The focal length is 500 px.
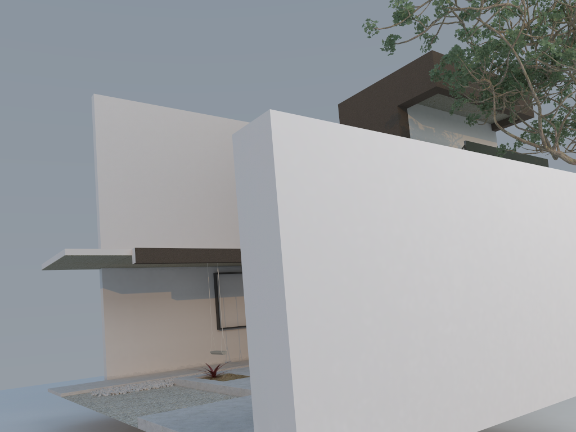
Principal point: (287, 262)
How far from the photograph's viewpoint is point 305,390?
3030 millimetres

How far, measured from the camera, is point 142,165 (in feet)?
34.9

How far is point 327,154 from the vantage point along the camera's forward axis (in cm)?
339

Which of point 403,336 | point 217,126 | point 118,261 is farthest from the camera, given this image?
point 217,126

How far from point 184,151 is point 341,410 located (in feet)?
30.2

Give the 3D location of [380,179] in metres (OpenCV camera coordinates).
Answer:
(0.68, -0.62, 3.68)

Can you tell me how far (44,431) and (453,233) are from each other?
7.93 meters

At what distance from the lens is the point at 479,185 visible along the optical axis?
4433mm

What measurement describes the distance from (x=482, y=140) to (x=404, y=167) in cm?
930

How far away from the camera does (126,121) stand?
10.5 m

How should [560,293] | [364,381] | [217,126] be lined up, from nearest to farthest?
[364,381] → [560,293] → [217,126]

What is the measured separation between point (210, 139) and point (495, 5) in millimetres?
7086

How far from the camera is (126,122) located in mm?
10544

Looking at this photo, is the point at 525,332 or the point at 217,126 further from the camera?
the point at 217,126

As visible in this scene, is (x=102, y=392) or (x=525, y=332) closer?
(x=525, y=332)

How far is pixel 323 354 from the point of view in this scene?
3.15 m

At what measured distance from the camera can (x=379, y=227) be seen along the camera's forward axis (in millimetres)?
3606

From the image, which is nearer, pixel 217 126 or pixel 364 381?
pixel 364 381

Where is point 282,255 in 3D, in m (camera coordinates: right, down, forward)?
(-0.04, -0.05, 3.06)

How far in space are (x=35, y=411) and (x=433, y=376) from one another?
10127 millimetres

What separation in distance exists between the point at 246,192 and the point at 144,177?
7.87m

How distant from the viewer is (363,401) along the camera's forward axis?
3293mm

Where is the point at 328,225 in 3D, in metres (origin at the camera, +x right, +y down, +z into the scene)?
(0.27, -0.25, 3.31)
